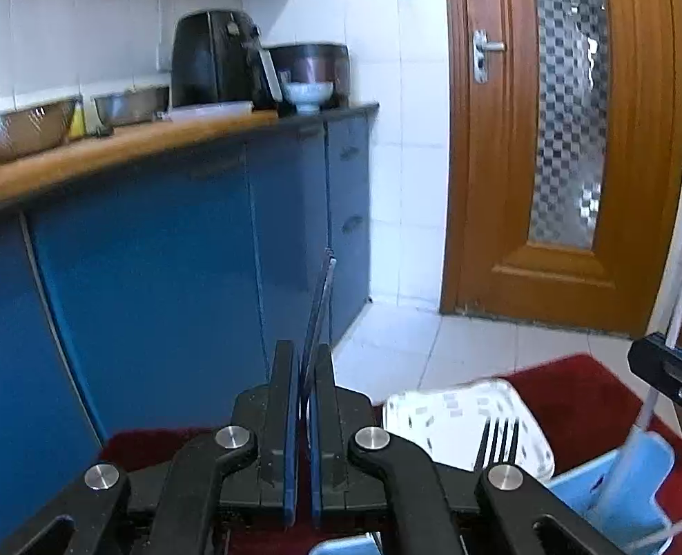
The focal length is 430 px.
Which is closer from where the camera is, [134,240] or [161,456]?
[161,456]

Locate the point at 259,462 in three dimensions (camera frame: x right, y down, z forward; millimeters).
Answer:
(-16, 38, 80)

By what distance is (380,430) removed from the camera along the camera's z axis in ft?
0.278

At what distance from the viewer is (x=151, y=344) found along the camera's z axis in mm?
619

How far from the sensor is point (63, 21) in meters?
0.749

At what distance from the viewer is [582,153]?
1240mm

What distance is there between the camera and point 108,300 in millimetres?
523

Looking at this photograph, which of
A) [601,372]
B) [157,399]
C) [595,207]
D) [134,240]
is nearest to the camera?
[601,372]

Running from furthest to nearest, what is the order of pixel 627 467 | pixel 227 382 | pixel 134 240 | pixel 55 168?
pixel 227 382 → pixel 134 240 → pixel 55 168 → pixel 627 467

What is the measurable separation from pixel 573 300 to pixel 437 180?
0.695m

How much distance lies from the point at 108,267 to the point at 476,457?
0.499 metres

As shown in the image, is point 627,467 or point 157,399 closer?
point 627,467

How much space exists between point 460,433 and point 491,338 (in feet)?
4.288

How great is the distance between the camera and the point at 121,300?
1.792 feet

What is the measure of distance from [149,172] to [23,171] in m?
0.197

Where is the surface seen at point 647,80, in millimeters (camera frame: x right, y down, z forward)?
(1041, -621, 1028)

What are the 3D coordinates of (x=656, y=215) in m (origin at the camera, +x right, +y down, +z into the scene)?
(1.129, -0.190, 1.192)

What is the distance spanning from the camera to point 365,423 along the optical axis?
90 millimetres

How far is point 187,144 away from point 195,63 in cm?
49.4

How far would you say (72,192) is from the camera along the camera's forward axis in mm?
437

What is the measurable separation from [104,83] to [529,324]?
1.672m

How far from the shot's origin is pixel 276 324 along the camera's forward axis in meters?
1.018

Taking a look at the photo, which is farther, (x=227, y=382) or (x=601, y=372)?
(x=227, y=382)
